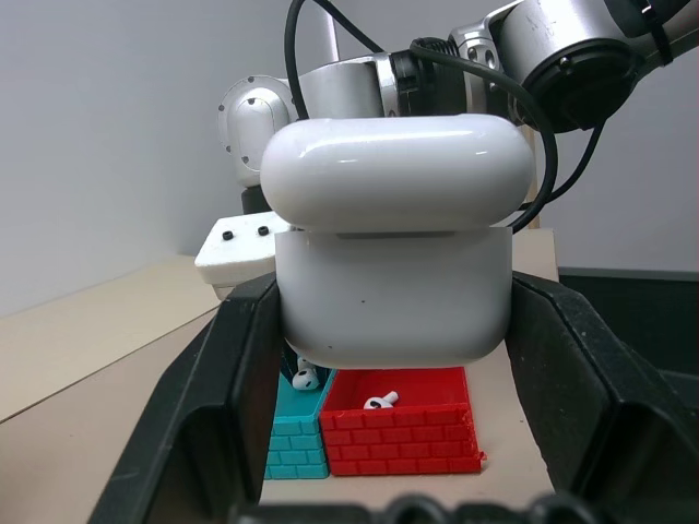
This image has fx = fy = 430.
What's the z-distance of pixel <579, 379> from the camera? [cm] About 6.3 centimetres
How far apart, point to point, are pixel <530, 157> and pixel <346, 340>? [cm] About 4.9 centimetres
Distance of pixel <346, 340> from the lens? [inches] About 3.4 inches
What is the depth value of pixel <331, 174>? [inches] About 2.8 inches
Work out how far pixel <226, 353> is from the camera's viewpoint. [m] About 0.066 metres
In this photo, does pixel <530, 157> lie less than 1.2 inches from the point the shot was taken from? No
